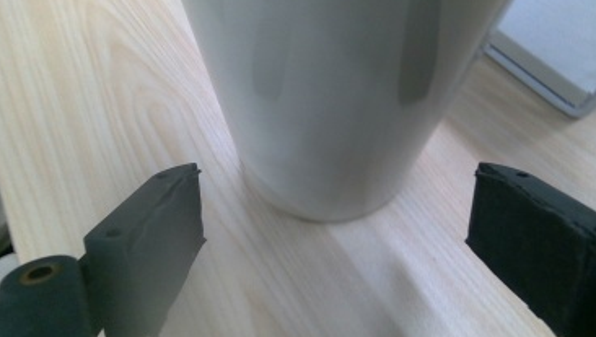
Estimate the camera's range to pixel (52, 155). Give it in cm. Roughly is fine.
17 cm
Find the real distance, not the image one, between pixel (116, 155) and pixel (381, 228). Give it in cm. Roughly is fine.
12 cm
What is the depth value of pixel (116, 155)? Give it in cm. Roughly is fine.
16 cm
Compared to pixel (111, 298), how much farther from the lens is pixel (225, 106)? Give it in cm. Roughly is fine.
5 cm
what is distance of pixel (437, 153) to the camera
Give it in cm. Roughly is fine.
16 cm
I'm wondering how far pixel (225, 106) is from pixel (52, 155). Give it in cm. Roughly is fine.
11 cm
